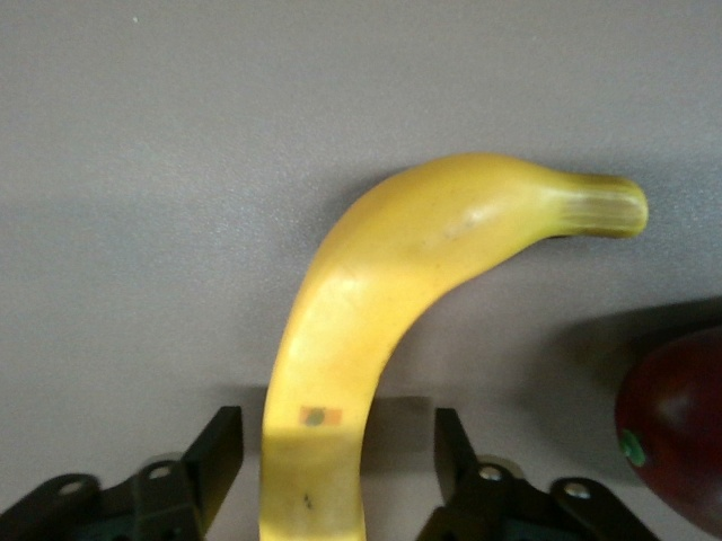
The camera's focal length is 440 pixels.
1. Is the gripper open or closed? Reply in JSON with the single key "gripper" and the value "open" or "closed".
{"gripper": "open"}
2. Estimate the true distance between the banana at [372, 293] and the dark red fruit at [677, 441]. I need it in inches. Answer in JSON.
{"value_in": 3.4}
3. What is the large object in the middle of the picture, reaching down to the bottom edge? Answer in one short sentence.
It is a yellow banana.
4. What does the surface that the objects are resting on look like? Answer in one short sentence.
It is a plain, smooth grey surface.
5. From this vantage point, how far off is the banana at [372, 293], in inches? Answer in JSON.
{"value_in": 4.7}
